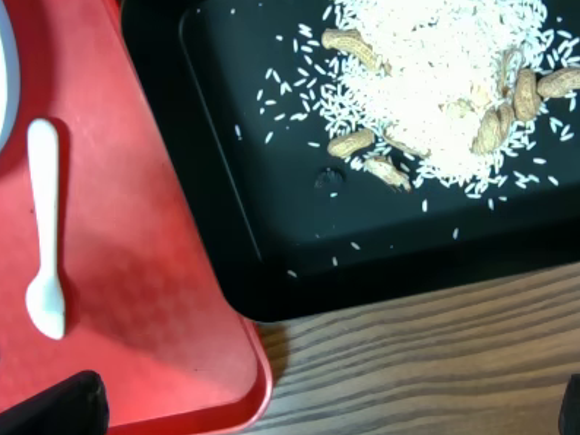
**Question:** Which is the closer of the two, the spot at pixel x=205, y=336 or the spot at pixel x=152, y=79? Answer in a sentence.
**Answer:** In this photo, of the spot at pixel x=205, y=336 and the spot at pixel x=152, y=79, the one closer to the camera is the spot at pixel x=152, y=79.

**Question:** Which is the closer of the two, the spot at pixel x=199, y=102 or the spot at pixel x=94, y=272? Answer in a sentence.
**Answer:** In this photo, of the spot at pixel x=199, y=102 and the spot at pixel x=94, y=272, the one closer to the camera is the spot at pixel x=199, y=102.

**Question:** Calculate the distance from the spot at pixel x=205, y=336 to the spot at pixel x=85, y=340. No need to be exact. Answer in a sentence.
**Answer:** The distance from the spot at pixel x=205, y=336 to the spot at pixel x=85, y=340 is 10 cm.

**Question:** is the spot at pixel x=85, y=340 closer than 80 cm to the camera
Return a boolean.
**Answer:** True

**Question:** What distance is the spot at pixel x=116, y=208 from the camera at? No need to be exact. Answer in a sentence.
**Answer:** Relative to the camera, the spot at pixel x=116, y=208 sits at a depth of 31 cm.

